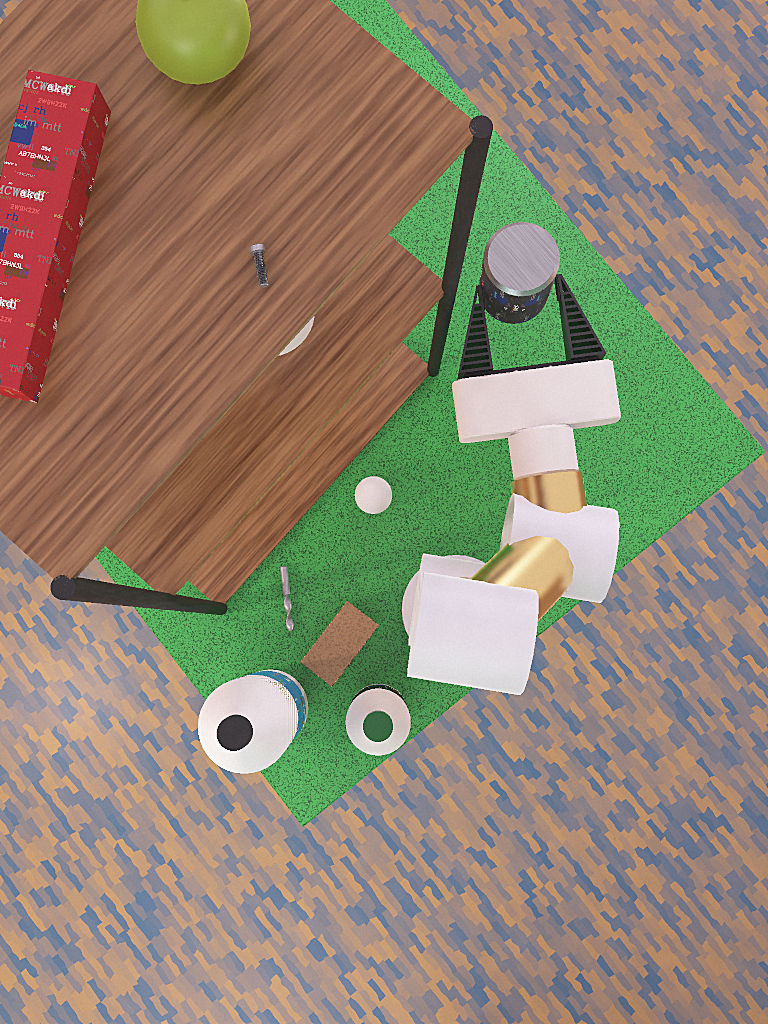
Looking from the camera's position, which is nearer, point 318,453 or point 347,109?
point 347,109

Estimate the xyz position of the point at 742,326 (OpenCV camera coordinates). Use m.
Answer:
(0.689, -0.357, 2.117)

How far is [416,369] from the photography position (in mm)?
1297

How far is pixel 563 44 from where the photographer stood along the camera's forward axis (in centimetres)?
217.8

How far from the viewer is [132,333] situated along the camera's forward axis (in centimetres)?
65.9

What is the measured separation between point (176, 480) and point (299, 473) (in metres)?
0.33

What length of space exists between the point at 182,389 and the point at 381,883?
154.8 centimetres

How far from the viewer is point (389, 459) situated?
129.4cm

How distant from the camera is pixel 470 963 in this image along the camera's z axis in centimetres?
199.0

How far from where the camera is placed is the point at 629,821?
2018 mm

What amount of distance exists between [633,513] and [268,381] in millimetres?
516

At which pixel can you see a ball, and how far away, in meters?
(373, 495), 1.246 meters

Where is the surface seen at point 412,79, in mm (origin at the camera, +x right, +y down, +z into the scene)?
(17, -265, 676)

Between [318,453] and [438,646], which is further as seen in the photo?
[318,453]

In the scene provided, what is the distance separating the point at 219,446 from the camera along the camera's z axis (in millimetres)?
969

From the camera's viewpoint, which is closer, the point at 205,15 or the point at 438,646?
the point at 205,15

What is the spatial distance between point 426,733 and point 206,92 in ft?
5.00

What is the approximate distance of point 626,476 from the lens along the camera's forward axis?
1292 millimetres
